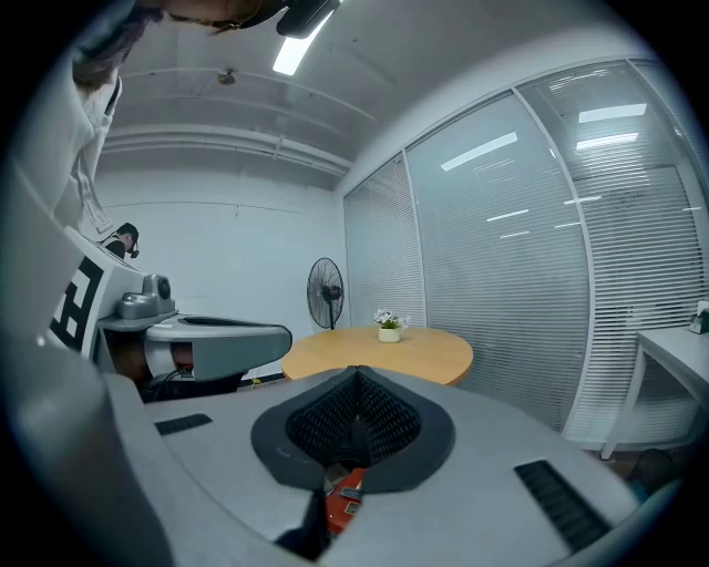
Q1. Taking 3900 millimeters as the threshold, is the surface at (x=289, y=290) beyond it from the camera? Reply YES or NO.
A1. NO

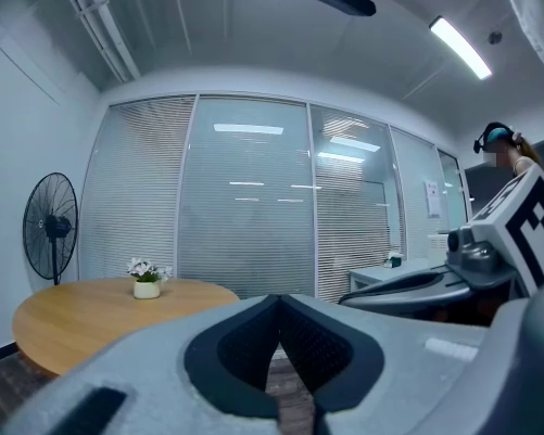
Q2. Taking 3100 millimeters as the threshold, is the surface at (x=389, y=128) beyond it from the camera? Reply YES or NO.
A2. NO

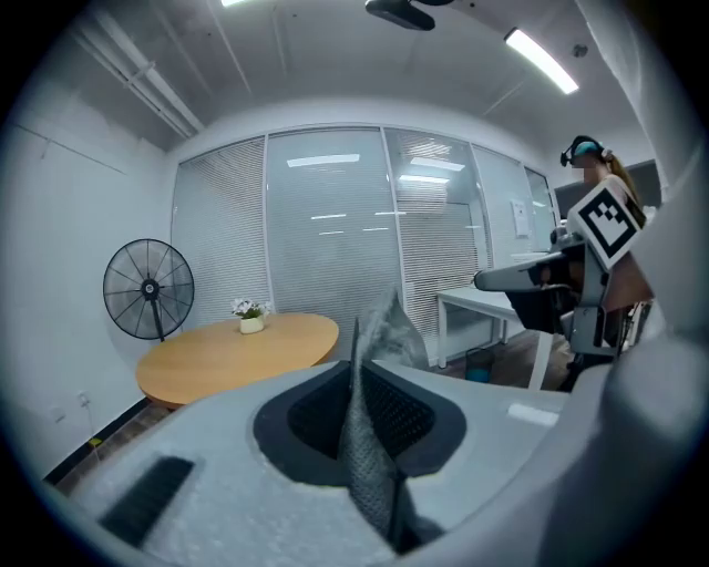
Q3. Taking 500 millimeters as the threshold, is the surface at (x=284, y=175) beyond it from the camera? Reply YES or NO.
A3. YES

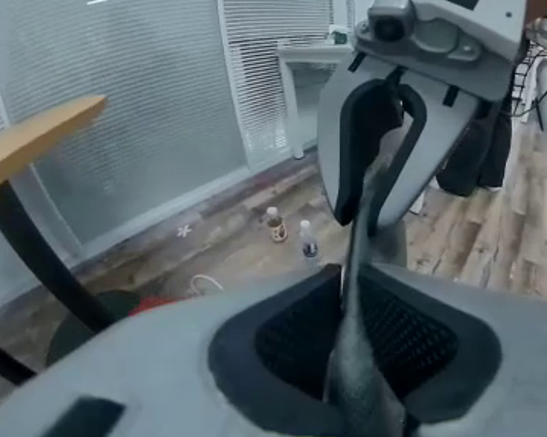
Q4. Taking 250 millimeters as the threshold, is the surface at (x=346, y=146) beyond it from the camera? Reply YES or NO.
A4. NO

